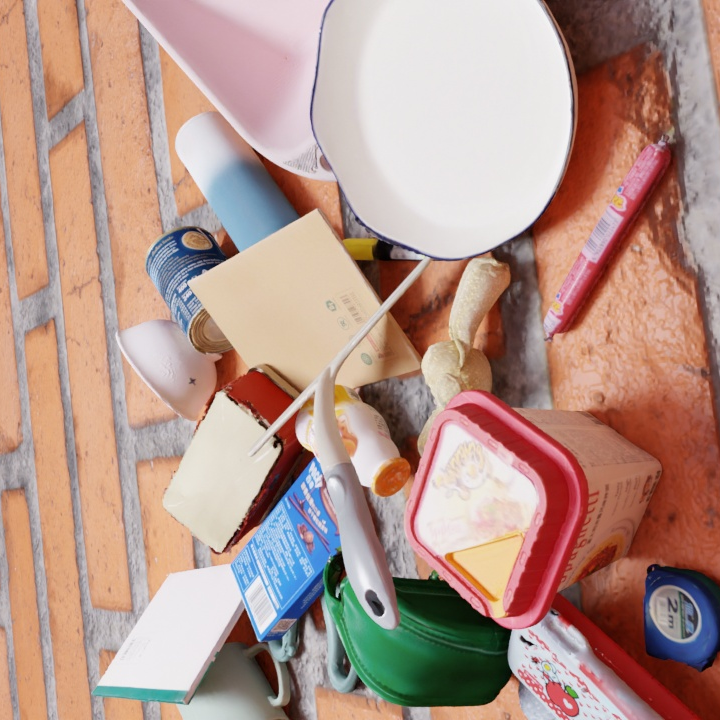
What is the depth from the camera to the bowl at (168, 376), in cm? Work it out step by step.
Opposite edges: (117, 332), (209, 400)
Real size parallel to the image plane ~ 11.6 cm
Size in the image = sqrt((209 - 117)**2 + (400 - 332)**2) = 114 px
Focal length ~ 920 px
Depth = focal length * real size / size in the image = 920 * 11.6 / 114 = 93.6 cm
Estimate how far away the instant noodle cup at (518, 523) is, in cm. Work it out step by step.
Opposite edges: (420, 460), (626, 554)
Real size parallel to the image plane ~ 13.8 cm
Size in the image = sqrt((626 - 420)**2 + (554 - 460)**2) = 226 px
Depth = focal length * real size / size in the image = 920 * 13.8 / 226 = 56.2 cm
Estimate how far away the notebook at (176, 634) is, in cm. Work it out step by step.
Opposite edges: (223, 564), (138, 700)
Real size parallel to the image plane ~ 16.1 cm
Size in the image = sqrt((223 - 138)**2 + (700 - 564)**2) = 160 px
Depth = focal length * real size / size in the image = 920 * 16.1 / 160 = 92.6 cm
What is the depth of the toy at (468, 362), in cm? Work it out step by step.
Opposite edges: (489, 255), (419, 455)
Real size parallel to the image plane ~ 15.1 cm
Size in the image = sqrt((489 - 419)**2 + (455 - 255)**2) = 212 px
Depth = focal length * real size / size in the image = 920 * 15.1 / 212 = 65.5 cm
